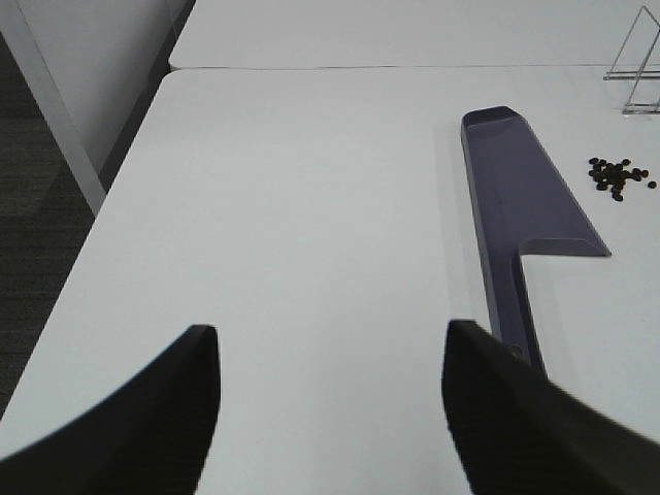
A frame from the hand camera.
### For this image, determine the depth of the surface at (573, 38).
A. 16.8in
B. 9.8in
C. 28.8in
C.

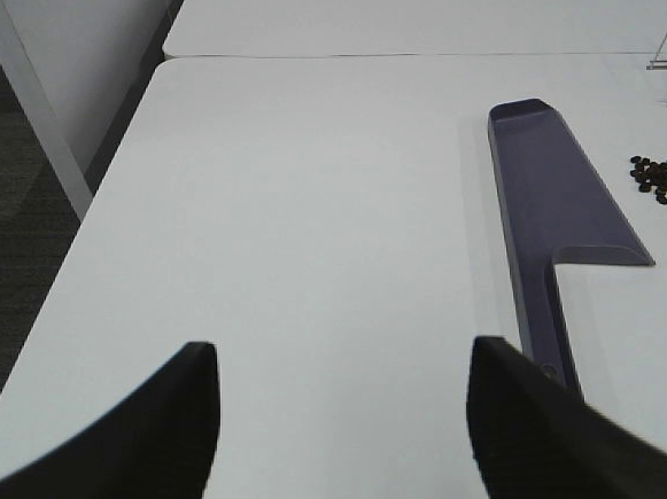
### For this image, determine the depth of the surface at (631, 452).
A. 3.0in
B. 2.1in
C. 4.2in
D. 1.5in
A.

